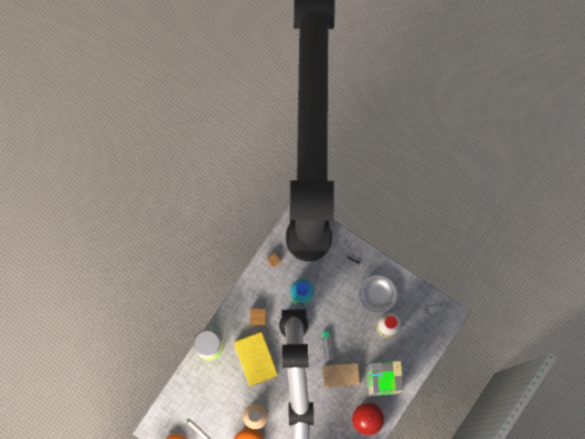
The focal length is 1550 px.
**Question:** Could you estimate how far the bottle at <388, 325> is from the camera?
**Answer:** about 3.64 m

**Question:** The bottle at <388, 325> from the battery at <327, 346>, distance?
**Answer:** about 0.19 m

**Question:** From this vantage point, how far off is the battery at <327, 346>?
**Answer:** about 3.76 m

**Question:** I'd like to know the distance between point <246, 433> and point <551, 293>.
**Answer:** about 1.40 m

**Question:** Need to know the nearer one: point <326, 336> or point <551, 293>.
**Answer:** point <326, 336>

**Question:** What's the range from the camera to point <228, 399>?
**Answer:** about 3.76 m

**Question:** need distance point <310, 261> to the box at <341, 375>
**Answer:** about 0.29 m

